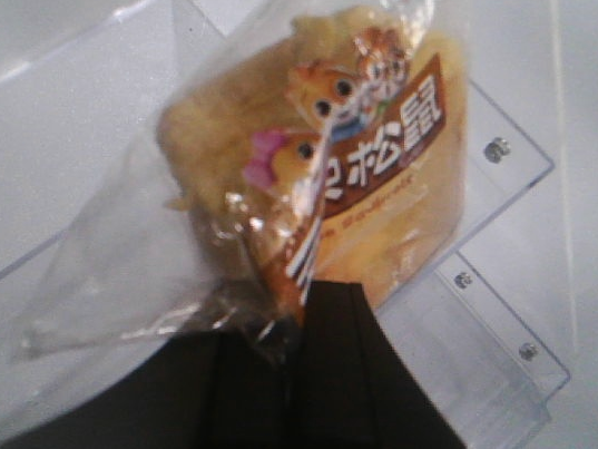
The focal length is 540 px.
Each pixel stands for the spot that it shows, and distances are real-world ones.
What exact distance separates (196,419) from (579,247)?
300mm

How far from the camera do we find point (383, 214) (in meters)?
0.14

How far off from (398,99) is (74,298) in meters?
0.21

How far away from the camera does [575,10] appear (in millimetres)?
370

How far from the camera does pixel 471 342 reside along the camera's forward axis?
29.3 centimetres

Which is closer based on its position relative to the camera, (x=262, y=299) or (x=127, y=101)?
(x=262, y=299)

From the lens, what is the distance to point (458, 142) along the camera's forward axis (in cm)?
15.0

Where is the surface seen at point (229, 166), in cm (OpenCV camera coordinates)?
(-1.3, -1.1, 10.1)

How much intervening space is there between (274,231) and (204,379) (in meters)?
0.03

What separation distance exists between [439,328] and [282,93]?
8.48 inches

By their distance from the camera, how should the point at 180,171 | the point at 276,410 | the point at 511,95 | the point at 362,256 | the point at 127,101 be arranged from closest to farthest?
the point at 276,410 → the point at 180,171 → the point at 362,256 → the point at 127,101 → the point at 511,95

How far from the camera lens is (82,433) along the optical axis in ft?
0.22

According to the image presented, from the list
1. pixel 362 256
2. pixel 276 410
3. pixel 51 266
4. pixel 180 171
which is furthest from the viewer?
pixel 51 266

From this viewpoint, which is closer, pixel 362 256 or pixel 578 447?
pixel 362 256

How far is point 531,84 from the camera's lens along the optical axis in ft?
1.14

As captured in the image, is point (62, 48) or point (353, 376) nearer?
point (353, 376)

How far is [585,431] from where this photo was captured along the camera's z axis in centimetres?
28.5

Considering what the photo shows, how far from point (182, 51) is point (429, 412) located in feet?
0.96

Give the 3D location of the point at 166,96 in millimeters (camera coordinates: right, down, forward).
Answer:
(-77, -75, 314)

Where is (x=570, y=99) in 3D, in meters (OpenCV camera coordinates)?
(0.172, -0.079, 0.347)

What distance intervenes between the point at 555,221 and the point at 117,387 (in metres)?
0.30

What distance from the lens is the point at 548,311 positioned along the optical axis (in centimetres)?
30.3

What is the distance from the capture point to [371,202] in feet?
0.42
